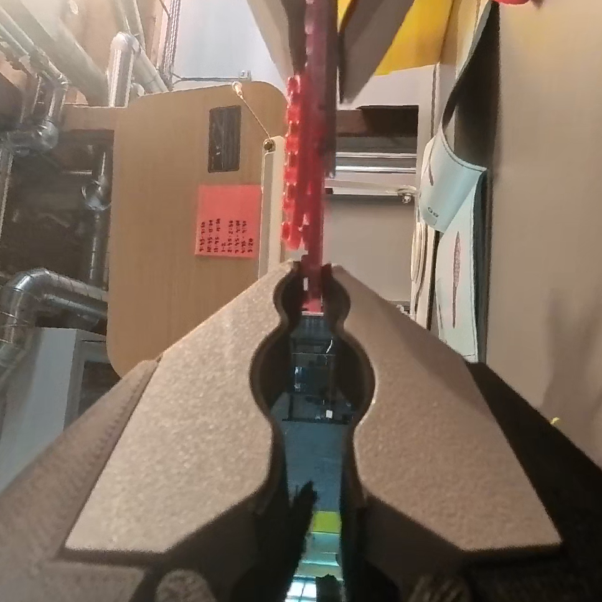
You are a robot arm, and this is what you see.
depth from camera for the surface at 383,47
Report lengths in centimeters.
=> ~14.2 centimeters
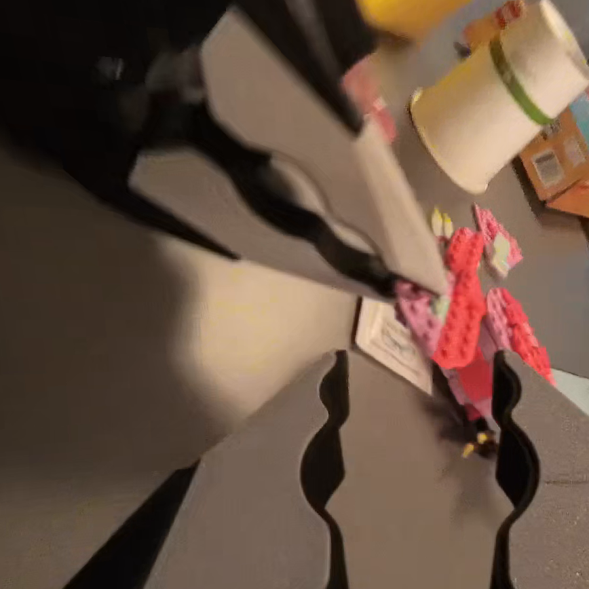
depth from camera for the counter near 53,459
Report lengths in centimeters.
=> ~16.6 centimeters
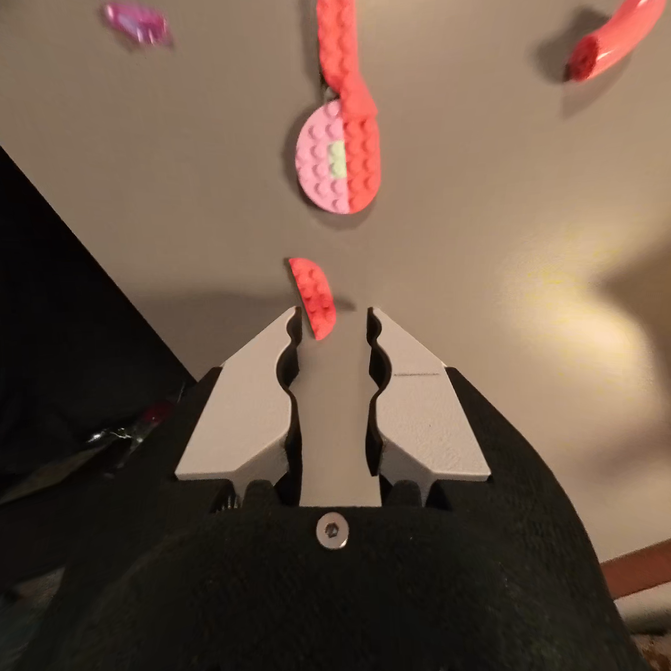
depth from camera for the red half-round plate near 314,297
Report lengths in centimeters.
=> ~15.9 centimeters
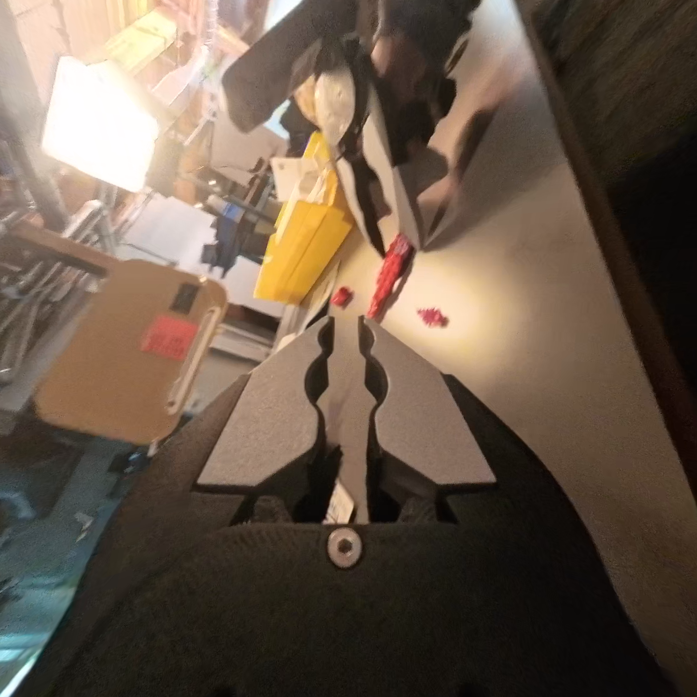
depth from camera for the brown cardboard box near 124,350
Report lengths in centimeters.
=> ~55.4 centimeters
